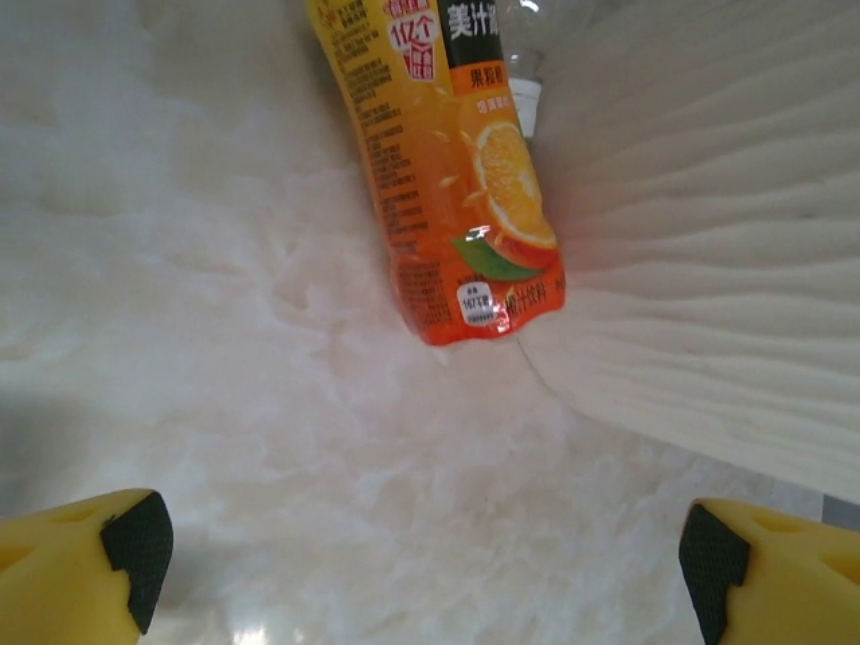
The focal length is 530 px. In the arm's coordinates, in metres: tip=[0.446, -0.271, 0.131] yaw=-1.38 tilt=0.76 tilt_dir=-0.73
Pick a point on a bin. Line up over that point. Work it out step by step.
Bin: at (726, 269)
Going straight down, the gripper lands at: (233, 418)
Gap right in the picture ≈ 0.109 m
Gap up in the picture ≈ 0.050 m
Picture right, in the arm's axes = (cos(yaw), sin(yaw)) = (cos(-1.38), sin(-1.38)) = (0.190, -0.982)
Picture up, in the arm's axes = (-sin(yaw), cos(yaw)) = (0.982, 0.190)
Move = gap right × picture right + gap up × picture up = 0.109 × (0.190, -0.982) + 0.050 × (0.982, 0.190) = (0.070, -0.098) m
Goal = tip + move = (0.446, -0.271) + (0.070, -0.098) = (0.516, -0.369) m
Length of the move = √(0.070² + (-0.098)²) = 0.120 m
Lined up already (within 0.02 m)? 0.120 ≥ 0.02, so no
